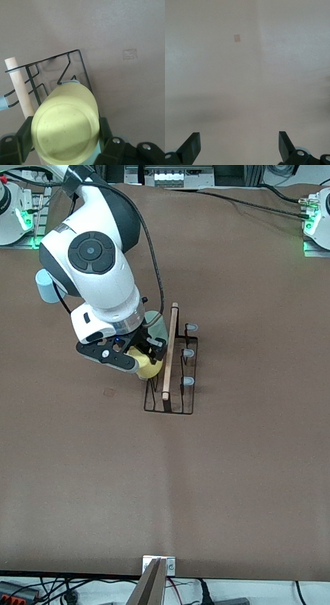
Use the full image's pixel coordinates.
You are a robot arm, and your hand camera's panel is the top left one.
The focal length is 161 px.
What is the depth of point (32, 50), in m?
0.371
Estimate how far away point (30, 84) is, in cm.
38.4
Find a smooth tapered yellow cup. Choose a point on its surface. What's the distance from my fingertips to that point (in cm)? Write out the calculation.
Where the fingertips would meet: at (68, 124), depth ≈ 16.4 cm
Smooth tapered yellow cup: at (64, 129), depth ≈ 12.5 cm
Ahead = object depth − fingertip depth = 12.5 − 16.4 = -3.9 cm
Right of the fingertips ≈ 0.0 cm
Down from the fingertips ≈ -1.1 cm
Total distance = √(ahead² + right² + down²) = √((-3.9)² + 0.0² + (-1.1)²) = 4.1 cm
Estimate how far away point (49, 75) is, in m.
0.375
